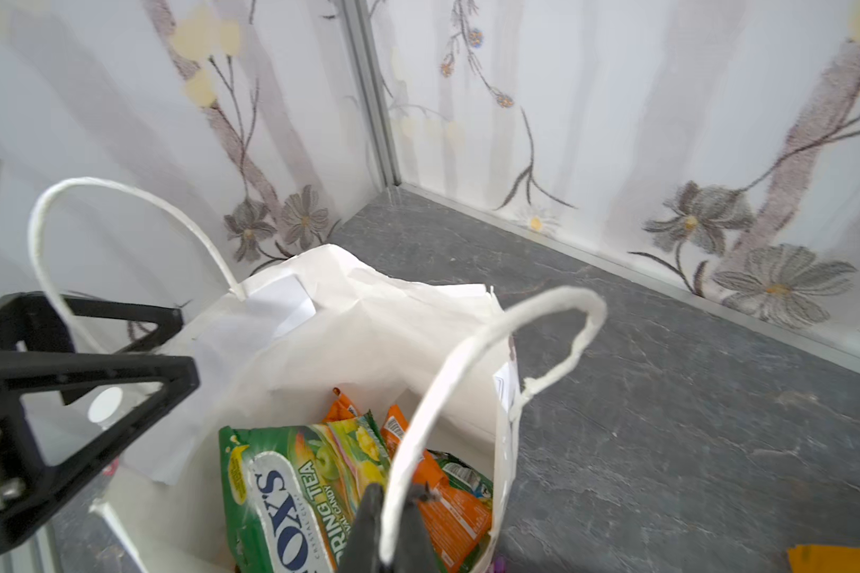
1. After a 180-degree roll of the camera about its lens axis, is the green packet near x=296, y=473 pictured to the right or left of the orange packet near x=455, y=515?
Right
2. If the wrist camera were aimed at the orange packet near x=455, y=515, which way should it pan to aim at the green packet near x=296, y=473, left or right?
Left
